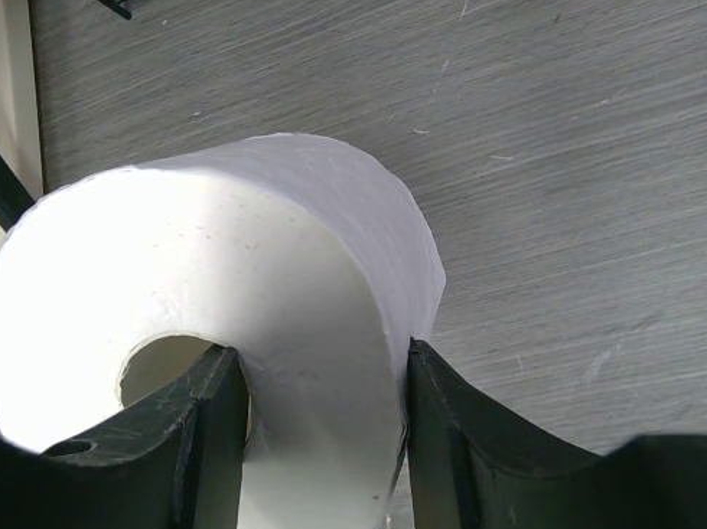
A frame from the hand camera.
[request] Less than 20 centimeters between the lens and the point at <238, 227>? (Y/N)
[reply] Y
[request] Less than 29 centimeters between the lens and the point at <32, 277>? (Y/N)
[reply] Y
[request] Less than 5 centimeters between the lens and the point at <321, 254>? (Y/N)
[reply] N
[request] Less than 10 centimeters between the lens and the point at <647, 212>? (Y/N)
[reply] N
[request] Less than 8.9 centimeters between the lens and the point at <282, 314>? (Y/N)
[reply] N
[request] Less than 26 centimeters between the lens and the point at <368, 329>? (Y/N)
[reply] Y
